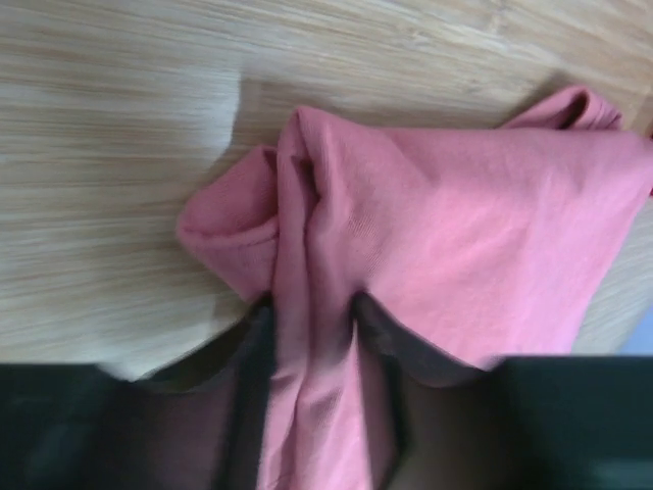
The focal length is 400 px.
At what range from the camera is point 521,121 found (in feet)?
0.580

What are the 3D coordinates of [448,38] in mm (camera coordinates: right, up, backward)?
(41, 70, -134)

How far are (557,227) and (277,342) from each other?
137mm

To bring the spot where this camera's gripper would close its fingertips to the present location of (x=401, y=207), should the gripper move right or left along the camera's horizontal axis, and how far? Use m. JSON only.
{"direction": "right", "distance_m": 0.027}

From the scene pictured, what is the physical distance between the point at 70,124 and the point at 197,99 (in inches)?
1.12

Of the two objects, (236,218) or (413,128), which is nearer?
(236,218)

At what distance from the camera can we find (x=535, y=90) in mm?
175

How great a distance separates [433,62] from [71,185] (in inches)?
4.53

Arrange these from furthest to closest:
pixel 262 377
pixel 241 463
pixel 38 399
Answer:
pixel 262 377 → pixel 241 463 → pixel 38 399

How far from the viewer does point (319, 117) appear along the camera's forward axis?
0.366 feet

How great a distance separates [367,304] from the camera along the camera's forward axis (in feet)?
0.410

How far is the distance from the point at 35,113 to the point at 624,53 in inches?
10.05

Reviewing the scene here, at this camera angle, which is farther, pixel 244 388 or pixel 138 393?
pixel 244 388

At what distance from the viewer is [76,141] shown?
0.291ft

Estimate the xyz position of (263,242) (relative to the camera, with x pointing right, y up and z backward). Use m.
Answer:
(-0.019, 0.001, -0.117)

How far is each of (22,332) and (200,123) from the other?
7.1cm

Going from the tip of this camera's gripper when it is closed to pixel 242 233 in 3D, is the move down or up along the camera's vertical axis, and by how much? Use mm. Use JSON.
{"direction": "up", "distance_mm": 22}

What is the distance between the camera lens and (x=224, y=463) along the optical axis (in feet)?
0.230

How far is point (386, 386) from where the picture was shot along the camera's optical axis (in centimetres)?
8.5

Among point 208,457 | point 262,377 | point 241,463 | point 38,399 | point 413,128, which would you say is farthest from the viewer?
point 413,128

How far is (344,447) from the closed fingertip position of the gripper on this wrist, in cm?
6.7

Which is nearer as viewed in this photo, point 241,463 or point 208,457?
point 208,457

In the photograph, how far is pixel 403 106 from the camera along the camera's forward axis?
5.42 inches

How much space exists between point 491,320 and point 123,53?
0.182 m

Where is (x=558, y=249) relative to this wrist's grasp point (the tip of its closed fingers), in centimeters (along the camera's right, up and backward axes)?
(11.6, 1.7, -4.5)

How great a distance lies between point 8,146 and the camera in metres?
0.083

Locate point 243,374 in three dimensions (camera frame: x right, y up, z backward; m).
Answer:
(-0.018, -0.027, -0.085)
